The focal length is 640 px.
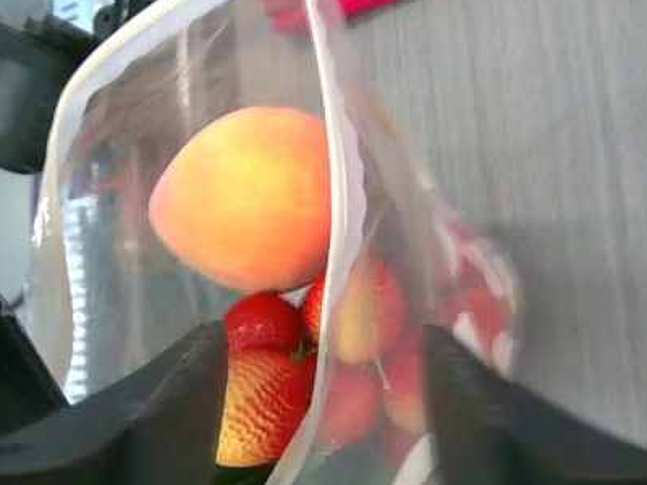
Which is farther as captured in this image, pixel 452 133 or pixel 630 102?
pixel 452 133

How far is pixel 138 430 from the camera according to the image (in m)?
0.08

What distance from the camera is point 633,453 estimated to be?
2.80 inches

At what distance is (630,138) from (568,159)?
0.105ft

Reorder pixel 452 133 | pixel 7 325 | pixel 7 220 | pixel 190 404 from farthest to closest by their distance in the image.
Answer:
pixel 7 220 → pixel 452 133 → pixel 7 325 → pixel 190 404

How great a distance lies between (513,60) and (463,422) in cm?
30.9

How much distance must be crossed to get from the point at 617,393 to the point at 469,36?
0.709 feet

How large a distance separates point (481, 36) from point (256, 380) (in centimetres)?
26.7

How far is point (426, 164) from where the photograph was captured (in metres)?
0.38

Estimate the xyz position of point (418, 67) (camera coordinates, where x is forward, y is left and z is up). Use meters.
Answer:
(0.385, -0.057, 0.106)

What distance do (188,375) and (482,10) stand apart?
329 mm

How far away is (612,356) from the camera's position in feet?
1.07

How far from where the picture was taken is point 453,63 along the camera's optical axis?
0.38 metres

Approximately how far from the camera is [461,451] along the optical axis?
9.6 cm

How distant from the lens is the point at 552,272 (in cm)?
34.2

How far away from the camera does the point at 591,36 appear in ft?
1.12

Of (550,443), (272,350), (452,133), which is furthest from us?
(452,133)

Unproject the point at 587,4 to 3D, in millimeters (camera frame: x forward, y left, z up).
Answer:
(345, -145, 130)

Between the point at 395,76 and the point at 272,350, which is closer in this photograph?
the point at 272,350

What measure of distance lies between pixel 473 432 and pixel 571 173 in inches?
11.22

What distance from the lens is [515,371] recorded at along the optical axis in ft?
1.14

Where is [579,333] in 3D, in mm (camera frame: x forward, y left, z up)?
(333, -137, -49)

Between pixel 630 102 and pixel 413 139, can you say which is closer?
pixel 630 102
